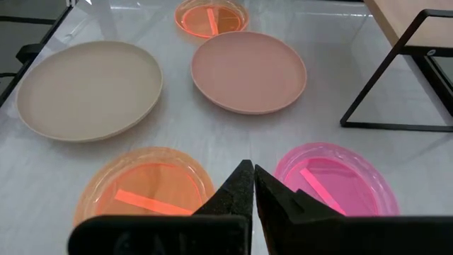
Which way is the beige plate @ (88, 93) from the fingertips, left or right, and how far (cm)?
Left: 22.2 cm.
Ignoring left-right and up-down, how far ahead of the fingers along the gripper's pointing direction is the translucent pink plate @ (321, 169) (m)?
0.175 m.
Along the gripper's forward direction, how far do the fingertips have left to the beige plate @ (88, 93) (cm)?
24.7 cm.
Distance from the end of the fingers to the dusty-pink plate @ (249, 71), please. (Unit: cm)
31.8 cm.
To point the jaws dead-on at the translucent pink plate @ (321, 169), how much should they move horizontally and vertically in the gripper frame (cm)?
Right: 11.6 cm; down: 10.4 cm.
